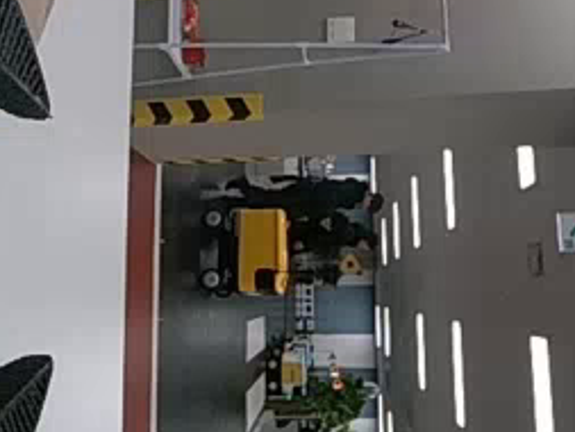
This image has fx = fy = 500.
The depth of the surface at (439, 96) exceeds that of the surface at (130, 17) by 153 centimetres.
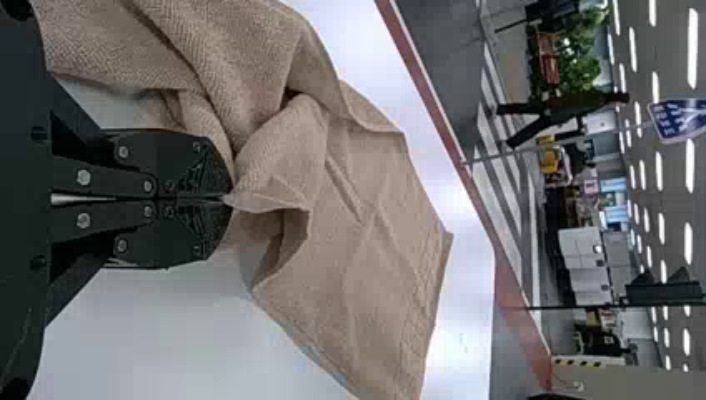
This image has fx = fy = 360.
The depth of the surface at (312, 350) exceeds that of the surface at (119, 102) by 10 centimetres.
